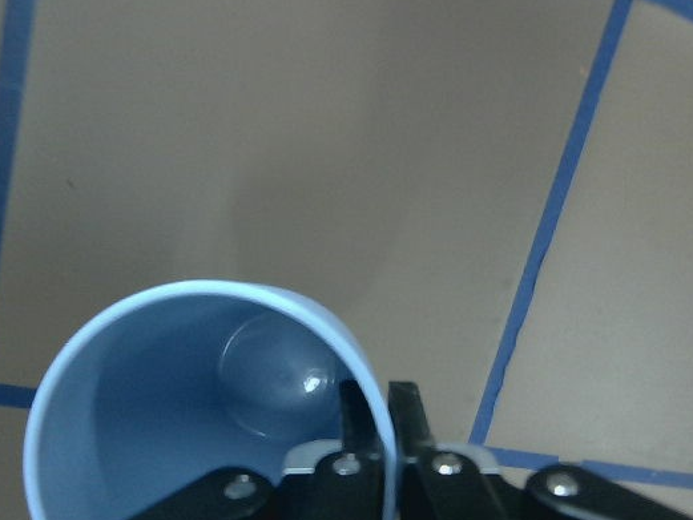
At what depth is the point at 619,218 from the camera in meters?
0.320

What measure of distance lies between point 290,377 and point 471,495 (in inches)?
5.62

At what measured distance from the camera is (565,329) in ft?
1.070

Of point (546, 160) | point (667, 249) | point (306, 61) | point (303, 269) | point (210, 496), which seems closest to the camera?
point (210, 496)

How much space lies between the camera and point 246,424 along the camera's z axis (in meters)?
0.235

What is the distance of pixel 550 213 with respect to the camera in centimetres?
30.8

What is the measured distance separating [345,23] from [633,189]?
0.555 ft

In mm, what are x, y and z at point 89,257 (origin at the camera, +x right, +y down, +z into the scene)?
(-105, -1, 252)

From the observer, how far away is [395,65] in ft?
0.885

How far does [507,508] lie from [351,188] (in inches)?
7.47

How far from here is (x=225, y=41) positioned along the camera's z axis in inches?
9.77

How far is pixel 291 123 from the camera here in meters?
0.263

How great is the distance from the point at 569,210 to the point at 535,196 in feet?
0.071

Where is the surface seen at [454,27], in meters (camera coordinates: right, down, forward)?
(0.047, -0.101, 0.273)

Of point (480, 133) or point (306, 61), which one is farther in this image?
point (480, 133)

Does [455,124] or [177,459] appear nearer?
[177,459]

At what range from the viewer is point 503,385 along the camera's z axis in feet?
1.061

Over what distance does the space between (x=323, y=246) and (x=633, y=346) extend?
7.30 inches

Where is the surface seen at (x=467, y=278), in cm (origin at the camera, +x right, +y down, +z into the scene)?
(5.9, 0.9, 30.3)

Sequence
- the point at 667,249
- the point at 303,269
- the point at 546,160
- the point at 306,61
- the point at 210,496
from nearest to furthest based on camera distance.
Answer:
the point at 210,496 → the point at 306,61 → the point at 303,269 → the point at 546,160 → the point at 667,249

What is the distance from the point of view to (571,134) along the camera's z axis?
30.1cm

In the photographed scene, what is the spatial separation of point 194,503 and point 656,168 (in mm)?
297

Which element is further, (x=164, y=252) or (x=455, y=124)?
(x=455, y=124)
